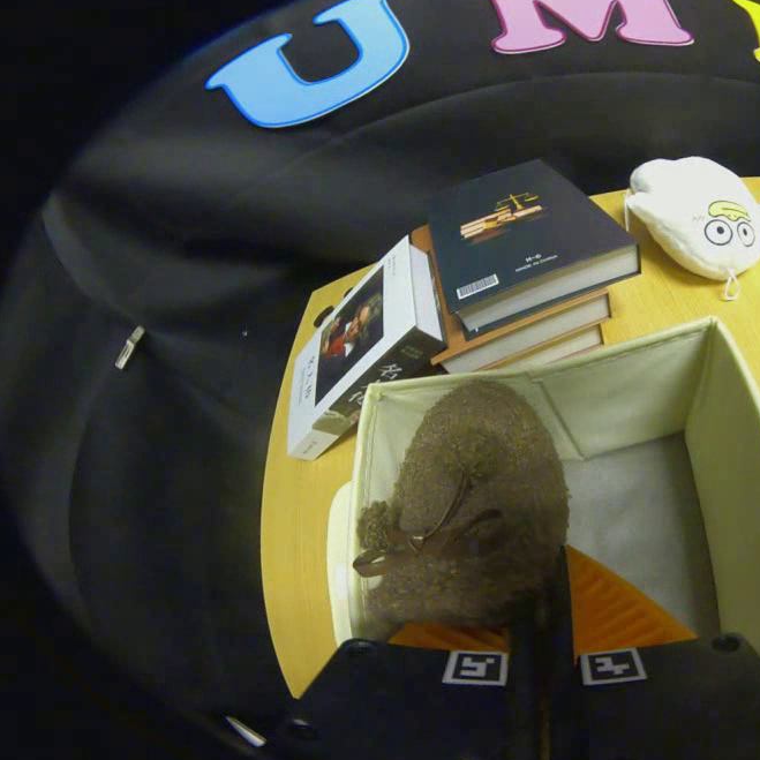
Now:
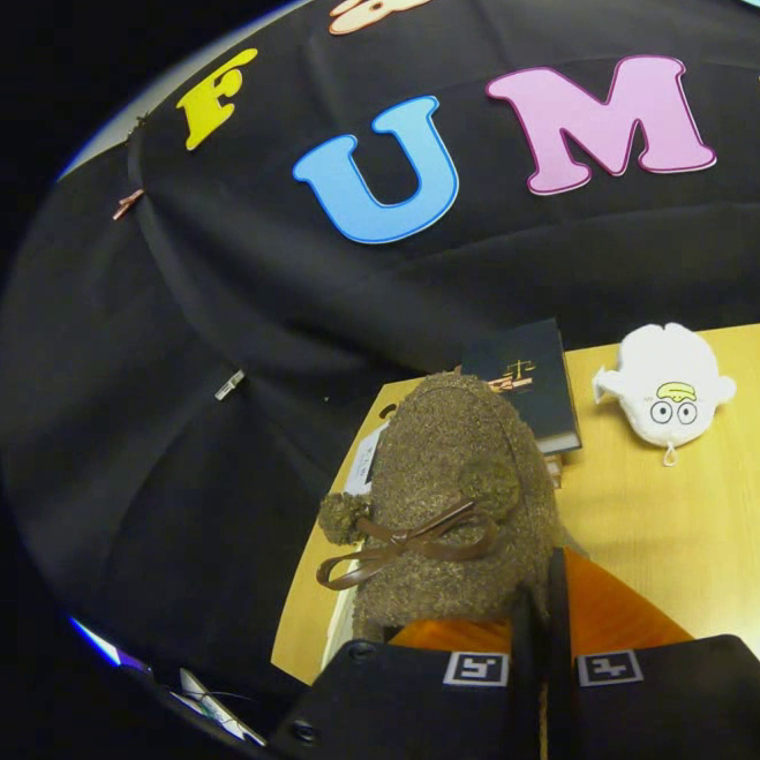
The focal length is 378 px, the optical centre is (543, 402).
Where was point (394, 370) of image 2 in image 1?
[326, 269]
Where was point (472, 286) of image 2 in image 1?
[418, 149]
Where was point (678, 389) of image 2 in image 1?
[730, 208]
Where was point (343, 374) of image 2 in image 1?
[260, 294]
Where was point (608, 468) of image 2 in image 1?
[656, 311]
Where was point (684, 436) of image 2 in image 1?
[745, 261]
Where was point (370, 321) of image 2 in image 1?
[290, 214]
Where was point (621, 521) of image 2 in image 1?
hidden
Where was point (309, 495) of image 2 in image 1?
[251, 459]
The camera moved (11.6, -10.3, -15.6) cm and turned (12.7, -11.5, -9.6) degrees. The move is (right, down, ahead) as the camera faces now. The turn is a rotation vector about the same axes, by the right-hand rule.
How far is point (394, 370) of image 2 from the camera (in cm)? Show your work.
Match in image 1: (326, 269)
Lens distortion: too large to triangulate
Depth by eye: about 88.6 cm
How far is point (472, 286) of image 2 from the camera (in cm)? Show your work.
Match in image 1: (418, 149)
Lens distortion: too large to triangulate
Depth by eye: about 72.4 cm
